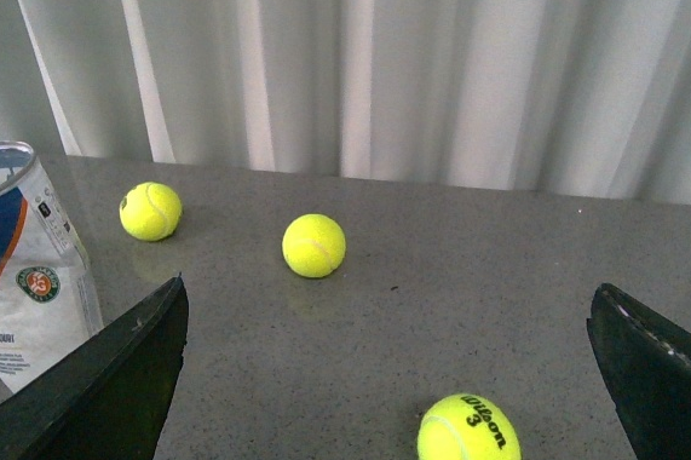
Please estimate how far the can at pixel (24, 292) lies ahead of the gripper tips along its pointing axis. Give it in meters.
0.135 meters more.
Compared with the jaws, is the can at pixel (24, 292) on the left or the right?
Left.
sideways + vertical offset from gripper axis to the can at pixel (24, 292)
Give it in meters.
Go 0.195 meters left and 0.125 meters down.
